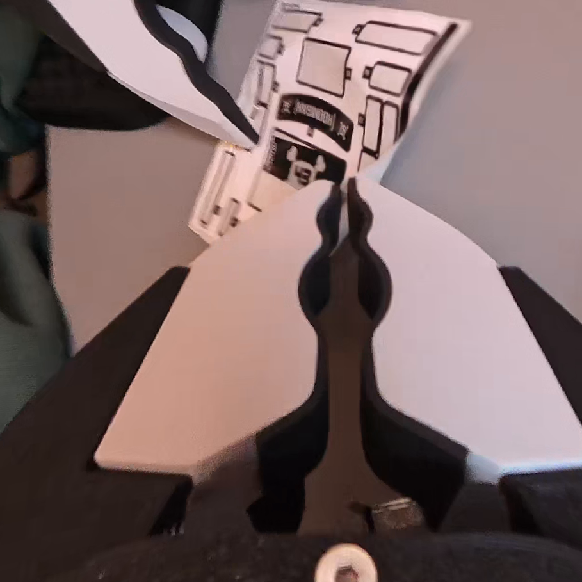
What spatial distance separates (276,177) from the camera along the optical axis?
0.193 metres

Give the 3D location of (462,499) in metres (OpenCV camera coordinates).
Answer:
(0.020, 0.023, 0.061)

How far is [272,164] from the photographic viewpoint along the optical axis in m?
0.194

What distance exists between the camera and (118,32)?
0.552 ft

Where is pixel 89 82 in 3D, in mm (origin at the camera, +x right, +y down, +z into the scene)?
(-98, -105, 255)

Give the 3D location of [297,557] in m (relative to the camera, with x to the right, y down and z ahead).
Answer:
(0.001, 0.026, 0.056)

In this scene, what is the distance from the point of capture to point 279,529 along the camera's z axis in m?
0.182

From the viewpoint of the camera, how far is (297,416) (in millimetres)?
73

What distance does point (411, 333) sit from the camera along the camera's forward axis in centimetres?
8.2

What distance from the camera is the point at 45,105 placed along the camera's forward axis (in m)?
0.290

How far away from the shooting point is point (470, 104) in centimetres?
14.1

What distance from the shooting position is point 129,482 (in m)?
0.069
